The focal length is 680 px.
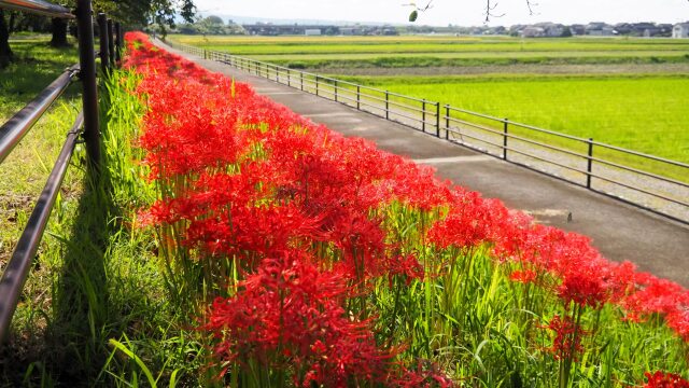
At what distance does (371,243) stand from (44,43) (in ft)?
155

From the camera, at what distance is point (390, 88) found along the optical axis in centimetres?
4878

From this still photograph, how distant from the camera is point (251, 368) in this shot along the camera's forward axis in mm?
1859

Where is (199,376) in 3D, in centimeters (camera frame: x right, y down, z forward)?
(-52, 66, 246)

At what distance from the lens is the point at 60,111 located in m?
9.41

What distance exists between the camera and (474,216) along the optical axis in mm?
3652

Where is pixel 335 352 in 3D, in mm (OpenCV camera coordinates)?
(-23, 408, 1749)

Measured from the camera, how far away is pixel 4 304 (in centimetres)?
189

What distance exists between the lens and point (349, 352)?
1.75m

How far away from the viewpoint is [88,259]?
3326mm

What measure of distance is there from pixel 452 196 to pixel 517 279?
63 cm

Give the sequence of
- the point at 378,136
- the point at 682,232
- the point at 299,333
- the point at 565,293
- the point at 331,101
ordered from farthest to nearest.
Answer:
the point at 331,101
the point at 378,136
the point at 682,232
the point at 565,293
the point at 299,333

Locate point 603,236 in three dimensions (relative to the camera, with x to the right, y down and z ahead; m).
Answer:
(3.78, 0.62, 9.95)

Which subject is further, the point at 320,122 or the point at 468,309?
the point at 320,122

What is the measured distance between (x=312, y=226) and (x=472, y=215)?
1.62m

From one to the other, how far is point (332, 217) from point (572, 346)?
1106 millimetres

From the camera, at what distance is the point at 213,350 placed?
2279 millimetres

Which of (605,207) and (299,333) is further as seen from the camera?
(605,207)

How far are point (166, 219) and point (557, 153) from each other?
23096 millimetres

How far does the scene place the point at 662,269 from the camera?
28.3 feet

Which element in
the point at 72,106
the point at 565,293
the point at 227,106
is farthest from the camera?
the point at 72,106

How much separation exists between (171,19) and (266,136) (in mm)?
25394

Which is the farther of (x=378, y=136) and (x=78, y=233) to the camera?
(x=378, y=136)
